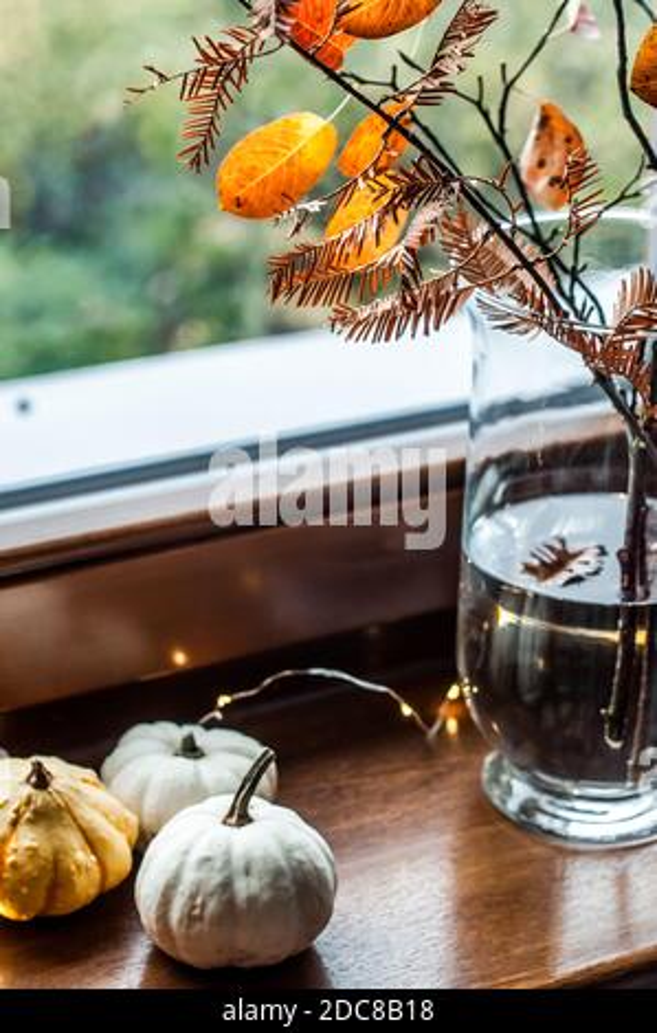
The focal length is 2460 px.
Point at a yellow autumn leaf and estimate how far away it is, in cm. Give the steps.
Location: (275, 165)
Opposite edges: (223, 207), (330, 124)
Size in the image = √((330 − 223)² + (207 − 124)²) = 135 px
Real size ≈ 5.0 cm
Depth = focal length × real size ÷ size in the image = 2460 × 5.0 ÷ 135 = 91.1 cm
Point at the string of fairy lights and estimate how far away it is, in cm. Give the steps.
Location: (343, 678)
Opposite edges: (220, 693), (464, 711)
Size in the image = √((464 − 220)² + (711 − 693)²) = 245 px
Real size ≈ 11.7 cm
Depth = focal length × real size ÷ size in the image = 2460 × 11.7 ÷ 245 = 117.5 cm
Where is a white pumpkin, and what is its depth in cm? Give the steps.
Location: (236, 882)
Opposite edges: (139, 915), (330, 851)
Size in the image = √((330 − 139)² + (915 − 851)²) = 201 px
Real size ≈ 7.9 cm
Depth = focal length × real size ÷ size in the image = 2460 × 7.9 ÷ 201 = 96.7 cm
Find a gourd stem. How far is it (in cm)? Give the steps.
Location: (249, 790)
Opposite edges: (231, 825), (269, 750)
Size in the image = √((269 − 231)² + (825 − 750)²) = 84 px
Real size ≈ 3.3 cm
Depth = focal length × real size ÷ size in the image = 2460 × 3.3 ÷ 84 = 96.6 cm
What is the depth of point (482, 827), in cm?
108.5
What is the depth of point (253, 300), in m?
1.27
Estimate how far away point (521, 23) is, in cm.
126.6
